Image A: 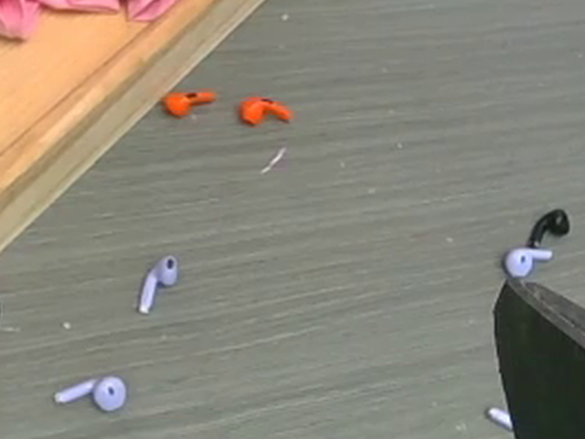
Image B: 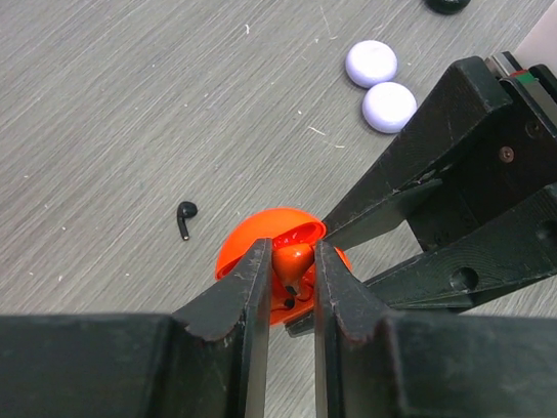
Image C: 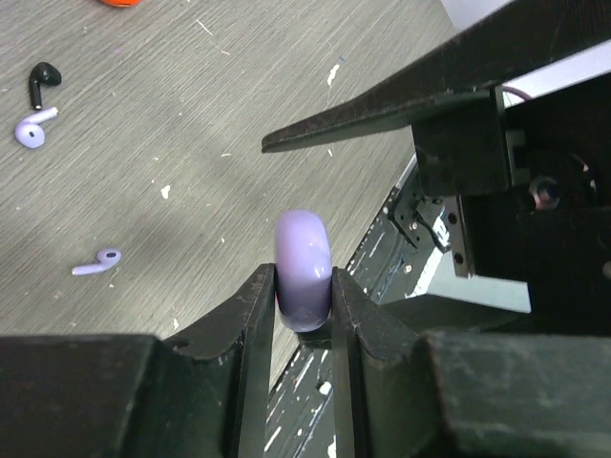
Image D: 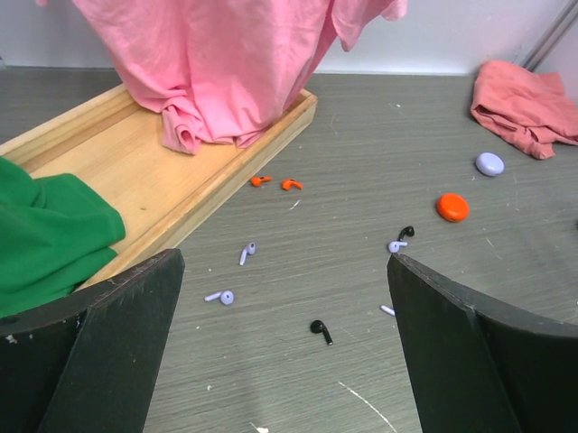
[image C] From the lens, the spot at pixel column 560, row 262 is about 130 mm away.
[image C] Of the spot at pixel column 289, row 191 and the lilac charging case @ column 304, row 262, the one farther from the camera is the spot at pixel column 289, row 191.
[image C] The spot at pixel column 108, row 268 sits 270 mm from the camera.
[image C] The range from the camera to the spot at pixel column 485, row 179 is 149 mm.
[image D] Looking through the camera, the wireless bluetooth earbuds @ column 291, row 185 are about 535 mm away.
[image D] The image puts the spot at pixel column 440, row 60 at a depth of 824 mm.
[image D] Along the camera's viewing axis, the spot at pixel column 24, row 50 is 578 mm out.
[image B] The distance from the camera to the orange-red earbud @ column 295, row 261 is 145 mm.
